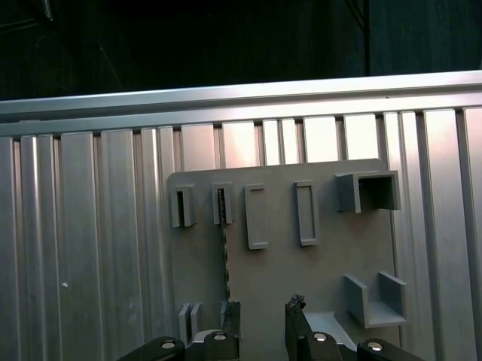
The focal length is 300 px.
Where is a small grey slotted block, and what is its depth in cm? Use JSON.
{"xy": [372, 189], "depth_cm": 28.1}
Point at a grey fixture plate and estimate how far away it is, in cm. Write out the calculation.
Position in the image: (350, 244)
Endpoints: (172, 270), (392, 254)
Size in pixels = sqrt((392 - 172)^2 + (270 - 254)^2) = 221 px
Real size: about 20.8 cm
Distance from the camera = focal length * real size / size in pixels = 300 * 20.8 / 221 = 28.2 cm
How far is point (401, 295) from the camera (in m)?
0.24
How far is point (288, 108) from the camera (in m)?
0.29
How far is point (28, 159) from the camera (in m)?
0.29
